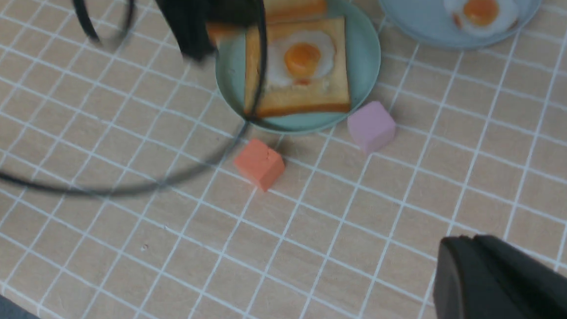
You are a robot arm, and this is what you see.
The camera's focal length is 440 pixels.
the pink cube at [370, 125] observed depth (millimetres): 438
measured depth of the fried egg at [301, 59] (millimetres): 486
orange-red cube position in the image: [260, 163]
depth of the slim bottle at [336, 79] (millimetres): Not in this picture
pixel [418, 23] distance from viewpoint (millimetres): 514
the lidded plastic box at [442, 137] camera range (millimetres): Not found
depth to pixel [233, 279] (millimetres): 432
